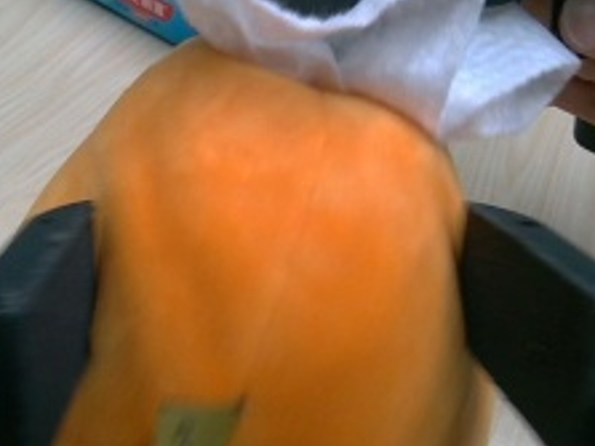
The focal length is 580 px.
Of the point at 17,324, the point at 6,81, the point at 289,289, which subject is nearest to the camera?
the point at 17,324

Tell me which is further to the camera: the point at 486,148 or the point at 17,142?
the point at 486,148

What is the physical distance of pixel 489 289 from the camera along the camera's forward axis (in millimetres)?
92

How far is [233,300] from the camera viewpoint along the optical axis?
8.0cm

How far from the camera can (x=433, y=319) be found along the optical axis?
90 mm

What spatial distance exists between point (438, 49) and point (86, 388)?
0.274 feet

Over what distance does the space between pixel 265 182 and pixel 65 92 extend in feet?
0.792

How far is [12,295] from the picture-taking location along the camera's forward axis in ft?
0.205

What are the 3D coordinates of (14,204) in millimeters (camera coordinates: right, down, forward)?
(-119, -8, 232)

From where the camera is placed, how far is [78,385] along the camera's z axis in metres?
0.080

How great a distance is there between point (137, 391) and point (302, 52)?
0.066m

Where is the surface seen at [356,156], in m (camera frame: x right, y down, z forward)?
(0.010, -0.011, 0.101)

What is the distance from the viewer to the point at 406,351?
0.086 meters

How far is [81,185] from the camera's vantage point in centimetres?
9.4

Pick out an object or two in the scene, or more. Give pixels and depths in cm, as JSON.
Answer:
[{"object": "fruit", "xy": [276, 271], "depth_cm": 8.1}]

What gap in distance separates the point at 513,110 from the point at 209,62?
0.212ft

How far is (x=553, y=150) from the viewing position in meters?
0.317

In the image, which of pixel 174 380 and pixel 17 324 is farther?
pixel 174 380
